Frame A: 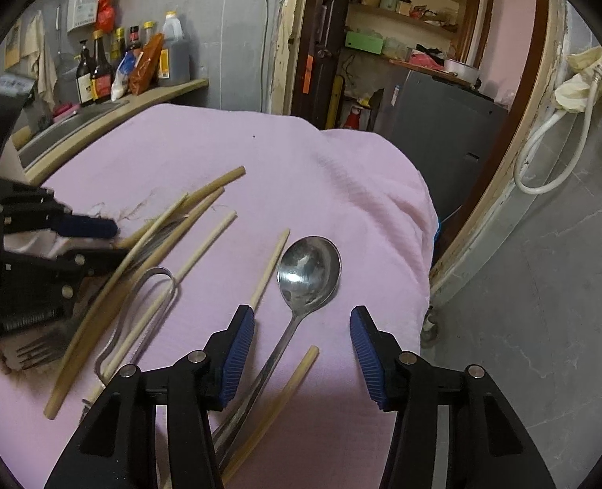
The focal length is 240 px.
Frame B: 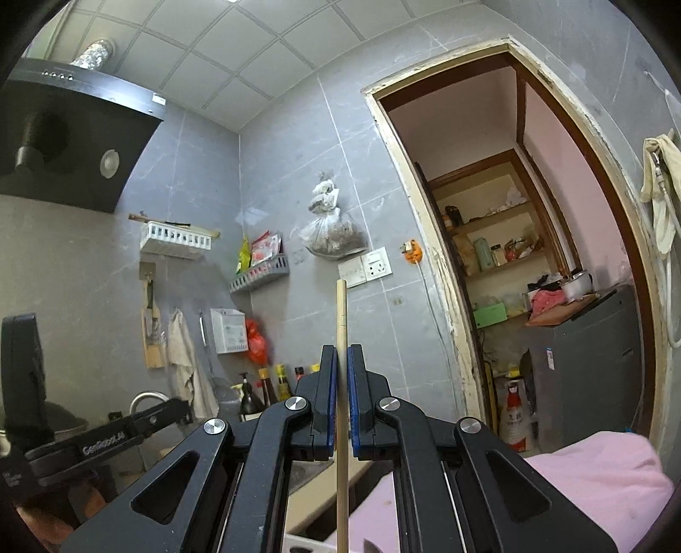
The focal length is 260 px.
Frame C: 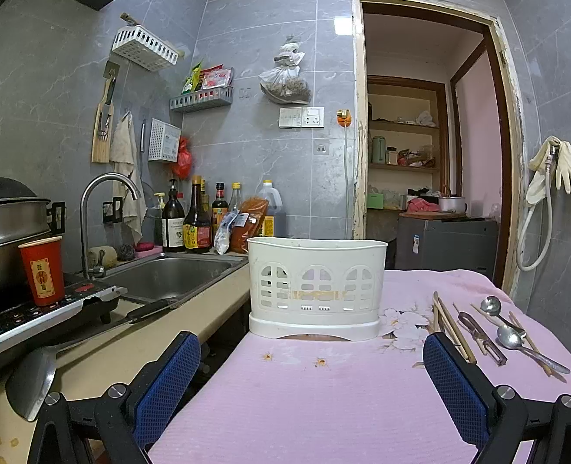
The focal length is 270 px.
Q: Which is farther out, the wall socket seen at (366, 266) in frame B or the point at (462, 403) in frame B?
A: The wall socket seen at (366, 266) in frame B
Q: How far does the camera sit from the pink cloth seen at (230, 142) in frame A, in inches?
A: Approx. 10.2 inches
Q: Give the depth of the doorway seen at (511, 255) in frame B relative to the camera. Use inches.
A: Approx. 64.9 inches
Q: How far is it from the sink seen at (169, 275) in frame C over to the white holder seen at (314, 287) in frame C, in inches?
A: Approx. 26.1 inches
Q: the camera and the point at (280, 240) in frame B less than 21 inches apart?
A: Nope
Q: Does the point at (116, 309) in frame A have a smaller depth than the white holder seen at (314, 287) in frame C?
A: Yep
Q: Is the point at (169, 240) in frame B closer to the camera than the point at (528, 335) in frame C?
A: Nope
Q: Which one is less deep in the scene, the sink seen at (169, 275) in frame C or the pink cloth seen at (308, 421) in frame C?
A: The pink cloth
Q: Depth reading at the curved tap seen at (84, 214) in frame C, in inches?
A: Approx. 19.5 inches
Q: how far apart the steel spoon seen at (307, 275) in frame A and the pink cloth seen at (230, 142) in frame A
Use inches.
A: Approx. 7.9 inches
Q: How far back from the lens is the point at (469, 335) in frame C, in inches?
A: Approx. 12.1 inches
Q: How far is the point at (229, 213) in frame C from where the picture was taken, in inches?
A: Approx. 36.9 inches
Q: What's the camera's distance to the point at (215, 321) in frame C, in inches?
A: Approx. 15.1 inches
